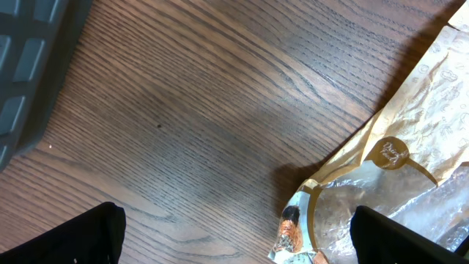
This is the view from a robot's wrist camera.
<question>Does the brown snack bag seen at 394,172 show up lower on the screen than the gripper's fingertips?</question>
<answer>No.</answer>
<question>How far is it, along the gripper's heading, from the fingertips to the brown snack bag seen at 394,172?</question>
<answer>Looks like 6.1 cm.</answer>
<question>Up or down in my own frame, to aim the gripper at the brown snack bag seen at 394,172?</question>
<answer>It's down in the gripper's frame.</answer>
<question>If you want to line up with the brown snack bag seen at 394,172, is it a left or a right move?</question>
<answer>Should be right.</answer>
